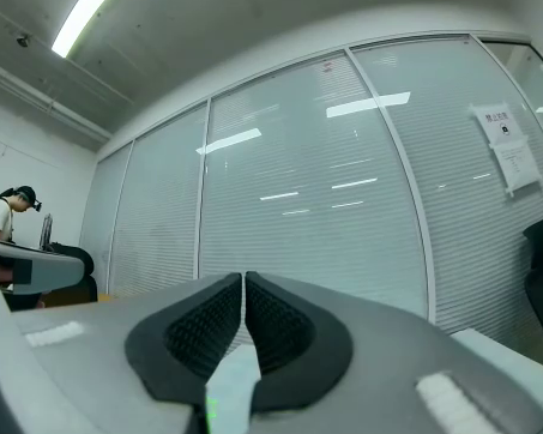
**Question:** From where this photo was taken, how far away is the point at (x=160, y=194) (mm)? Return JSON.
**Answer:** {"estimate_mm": 1228}

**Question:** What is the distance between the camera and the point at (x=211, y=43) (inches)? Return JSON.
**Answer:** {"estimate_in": 57.0}

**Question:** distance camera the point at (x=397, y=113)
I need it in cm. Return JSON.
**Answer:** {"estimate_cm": 75.6}

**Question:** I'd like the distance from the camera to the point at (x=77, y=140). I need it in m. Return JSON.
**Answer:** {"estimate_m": 1.668}

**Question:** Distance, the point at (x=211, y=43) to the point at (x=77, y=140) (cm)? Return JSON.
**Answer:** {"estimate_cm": 251.6}

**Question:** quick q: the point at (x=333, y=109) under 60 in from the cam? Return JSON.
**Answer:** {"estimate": true}

